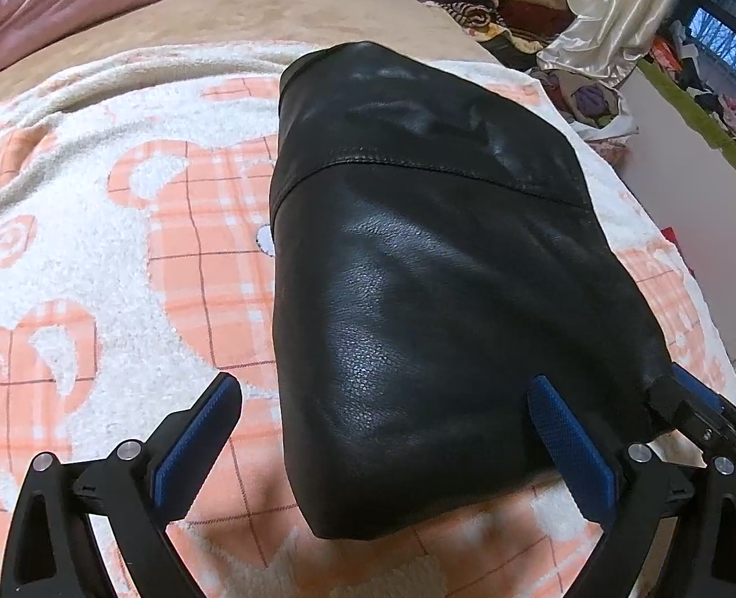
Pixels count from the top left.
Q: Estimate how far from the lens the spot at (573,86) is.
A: 114 cm, roughly.
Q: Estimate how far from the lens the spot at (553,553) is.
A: 16 cm, roughly.
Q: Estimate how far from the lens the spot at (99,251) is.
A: 20 cm, roughly.
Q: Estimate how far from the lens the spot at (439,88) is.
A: 20 cm, roughly.
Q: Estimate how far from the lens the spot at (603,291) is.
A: 15 cm, roughly.
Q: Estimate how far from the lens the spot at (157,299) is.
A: 20 cm, roughly.
